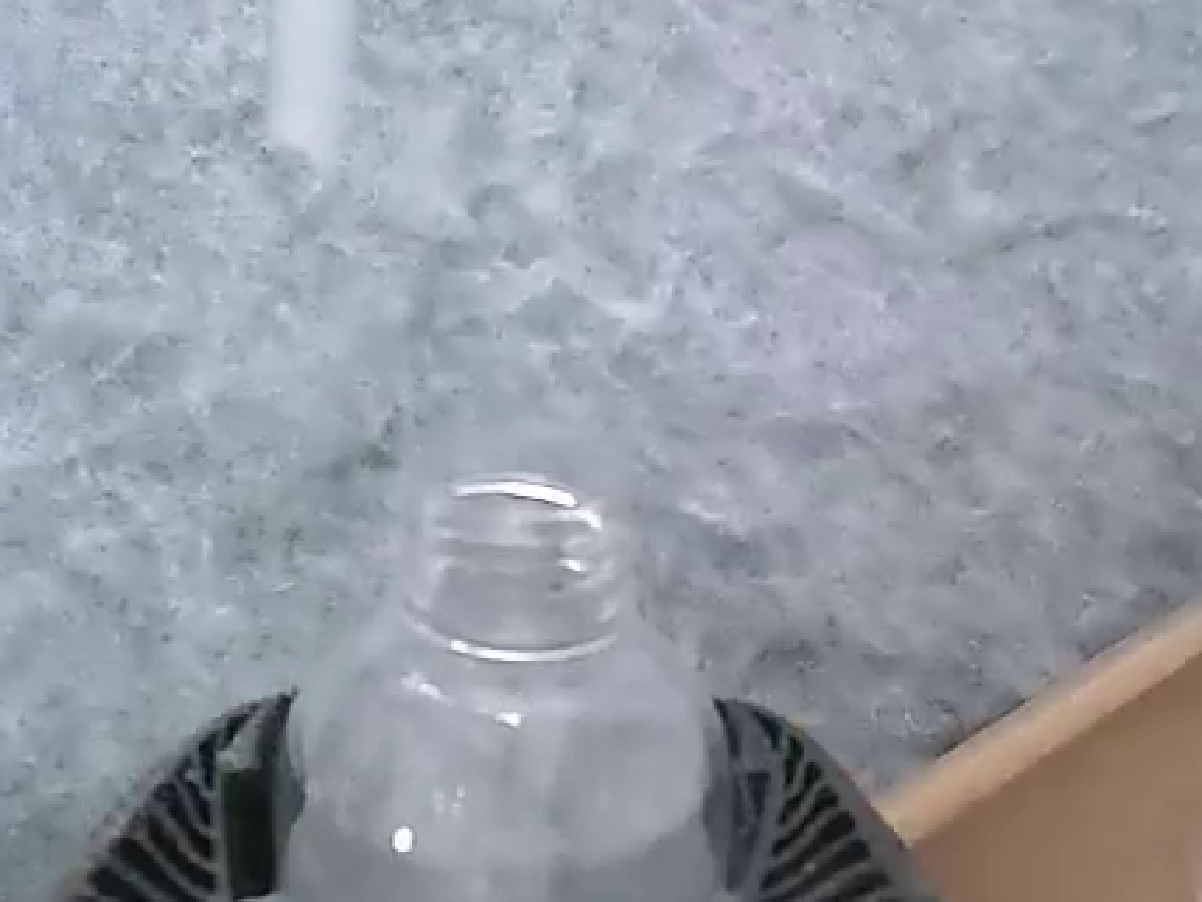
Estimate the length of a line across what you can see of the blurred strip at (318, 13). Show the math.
Real size ≈ 1.7 cm
Endpoints: (273, 11), (355, 16)
Size in pixels = √((355 − 273)² + (16 − 11)²) = 82 px
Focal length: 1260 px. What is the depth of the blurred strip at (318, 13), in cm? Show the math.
Depth = focal length × real size ÷ size in pixels = 1260 × 1.7 ÷ 82 = 26.1 cm
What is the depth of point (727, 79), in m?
0.27
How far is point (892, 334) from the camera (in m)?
0.26
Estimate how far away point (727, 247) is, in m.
0.26
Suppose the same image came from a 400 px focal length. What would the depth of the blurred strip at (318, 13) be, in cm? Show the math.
Depth = focal length × real size ÷ size in pixels = 400 × 1.7 ÷ 82 = 8.3 cm
